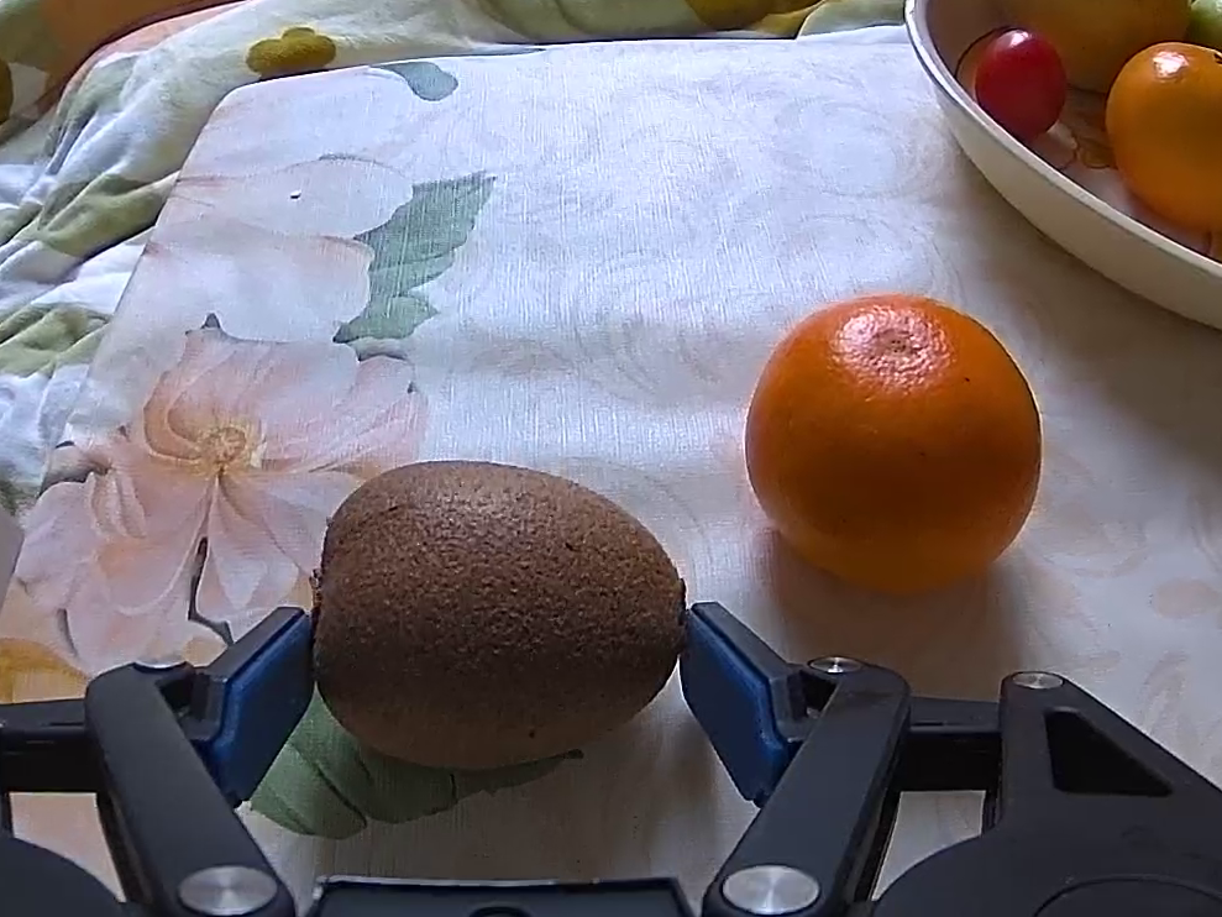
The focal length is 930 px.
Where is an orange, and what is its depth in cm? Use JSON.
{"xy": [892, 440], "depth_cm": 14.2}
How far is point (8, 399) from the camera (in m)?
0.482
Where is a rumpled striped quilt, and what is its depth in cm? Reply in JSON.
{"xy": [130, 47], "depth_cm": 66.3}
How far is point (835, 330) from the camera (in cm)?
15.6
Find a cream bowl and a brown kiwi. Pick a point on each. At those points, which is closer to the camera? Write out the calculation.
Cream bowl: at (1118, 257), depth ≈ 18.3 cm
Brown kiwi: at (497, 617), depth ≈ 12.8 cm
Compare the depths: 12.8 < 18.3
Closer: brown kiwi
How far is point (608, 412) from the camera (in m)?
0.201
